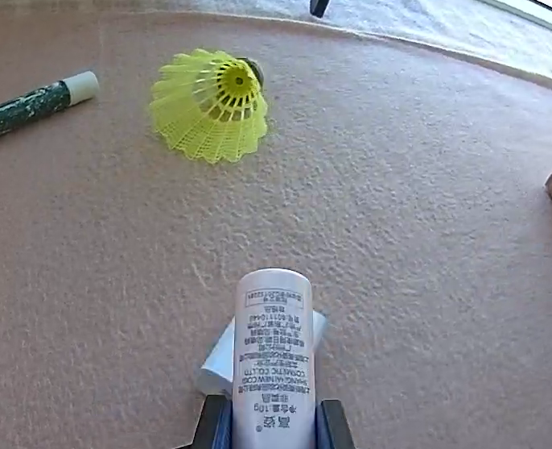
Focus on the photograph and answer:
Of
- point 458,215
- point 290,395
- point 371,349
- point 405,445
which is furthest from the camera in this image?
point 458,215

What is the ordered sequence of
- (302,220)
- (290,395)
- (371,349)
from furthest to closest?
(302,220) > (371,349) > (290,395)

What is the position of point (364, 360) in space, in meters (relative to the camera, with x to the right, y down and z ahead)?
(0.041, 0.062, 0.220)

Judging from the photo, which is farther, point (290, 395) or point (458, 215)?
point (458, 215)

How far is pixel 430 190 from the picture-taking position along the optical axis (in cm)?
30.7

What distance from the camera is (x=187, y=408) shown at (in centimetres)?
18.2

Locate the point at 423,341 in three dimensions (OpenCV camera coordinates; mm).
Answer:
(74, 57, 236)

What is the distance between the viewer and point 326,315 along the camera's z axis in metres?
0.228

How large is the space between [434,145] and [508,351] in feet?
0.515

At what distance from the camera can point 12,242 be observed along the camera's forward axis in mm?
200

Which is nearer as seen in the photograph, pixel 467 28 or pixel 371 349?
pixel 371 349

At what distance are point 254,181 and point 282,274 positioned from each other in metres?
0.143

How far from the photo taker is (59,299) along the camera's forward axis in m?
0.192

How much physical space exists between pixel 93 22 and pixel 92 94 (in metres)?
0.088

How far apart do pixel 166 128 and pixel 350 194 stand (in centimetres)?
10.9

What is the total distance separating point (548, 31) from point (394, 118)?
21.71 inches

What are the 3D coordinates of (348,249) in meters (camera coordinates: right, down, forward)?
(0.037, 0.013, 0.256)

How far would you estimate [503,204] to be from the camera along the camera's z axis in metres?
0.328

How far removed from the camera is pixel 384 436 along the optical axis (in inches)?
7.85

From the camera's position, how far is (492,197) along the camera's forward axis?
32.9 centimetres

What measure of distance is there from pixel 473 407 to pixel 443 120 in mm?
227

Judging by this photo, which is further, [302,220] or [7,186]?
[302,220]

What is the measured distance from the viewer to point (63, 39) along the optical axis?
294 mm
